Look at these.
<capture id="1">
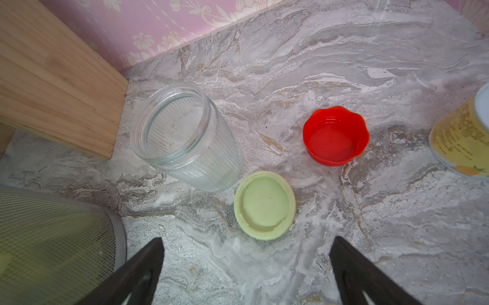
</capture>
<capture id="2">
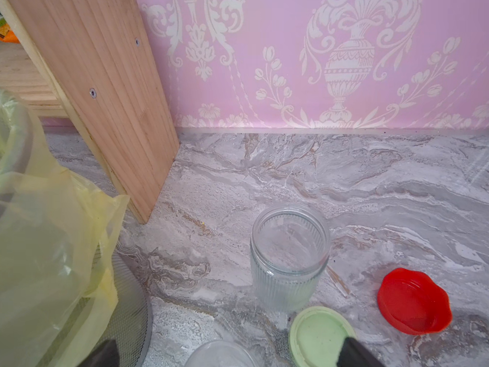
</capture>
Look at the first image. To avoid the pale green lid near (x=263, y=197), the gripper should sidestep left.
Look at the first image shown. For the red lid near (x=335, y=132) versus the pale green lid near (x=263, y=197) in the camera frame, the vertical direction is up.
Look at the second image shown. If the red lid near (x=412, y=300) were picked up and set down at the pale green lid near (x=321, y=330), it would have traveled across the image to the left.
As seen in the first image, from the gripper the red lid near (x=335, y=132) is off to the right.
